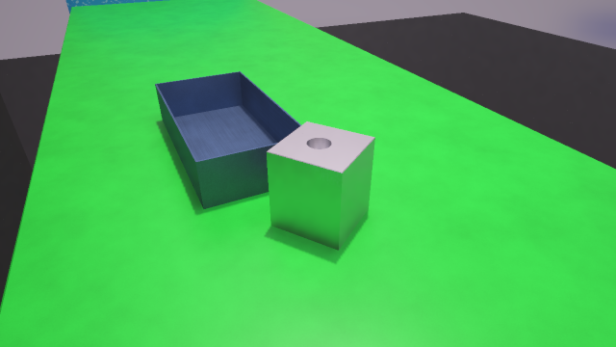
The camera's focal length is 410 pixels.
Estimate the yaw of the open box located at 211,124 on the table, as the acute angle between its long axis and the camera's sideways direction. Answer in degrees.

64

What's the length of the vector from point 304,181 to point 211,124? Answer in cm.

25.1

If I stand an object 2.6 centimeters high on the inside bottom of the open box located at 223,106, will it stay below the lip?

yep

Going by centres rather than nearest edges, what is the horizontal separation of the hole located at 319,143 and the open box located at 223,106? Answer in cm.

16.6

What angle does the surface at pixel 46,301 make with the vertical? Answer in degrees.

90

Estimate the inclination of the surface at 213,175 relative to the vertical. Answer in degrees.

0

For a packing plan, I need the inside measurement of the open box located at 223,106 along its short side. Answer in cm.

10.7

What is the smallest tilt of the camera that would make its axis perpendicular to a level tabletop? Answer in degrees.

58

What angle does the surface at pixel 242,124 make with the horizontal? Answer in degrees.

0

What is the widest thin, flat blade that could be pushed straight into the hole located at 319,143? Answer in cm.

2.0

